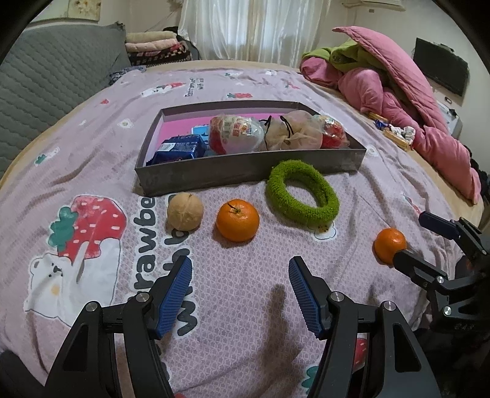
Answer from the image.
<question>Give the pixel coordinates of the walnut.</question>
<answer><185, 211></answer>
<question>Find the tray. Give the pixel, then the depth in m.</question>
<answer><245, 171>, 0.20 m</answer>
